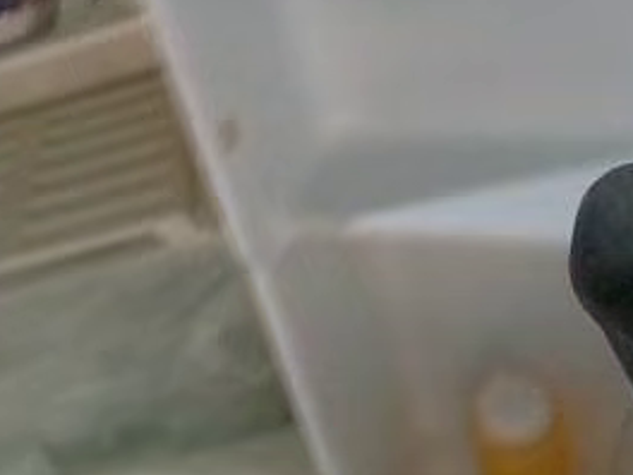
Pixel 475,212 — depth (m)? 0.436 m
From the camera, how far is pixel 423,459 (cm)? 59.5 cm
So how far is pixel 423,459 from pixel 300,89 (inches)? 9.9 in
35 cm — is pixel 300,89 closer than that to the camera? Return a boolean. false
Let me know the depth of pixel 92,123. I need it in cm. 84.7 cm
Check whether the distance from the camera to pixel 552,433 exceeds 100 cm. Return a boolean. false
